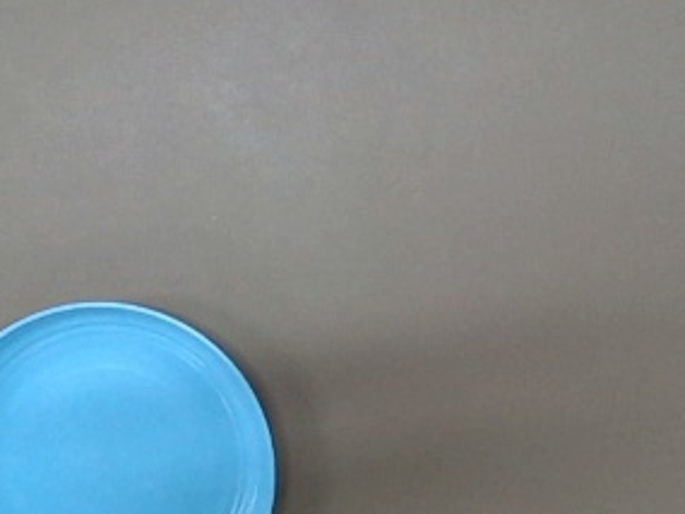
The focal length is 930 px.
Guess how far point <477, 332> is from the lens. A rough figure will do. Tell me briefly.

I'd estimate 557mm.

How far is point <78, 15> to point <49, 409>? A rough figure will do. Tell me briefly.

Around 231mm.

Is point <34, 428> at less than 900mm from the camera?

Yes.

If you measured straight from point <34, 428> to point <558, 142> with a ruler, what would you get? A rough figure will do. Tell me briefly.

About 349mm apart.

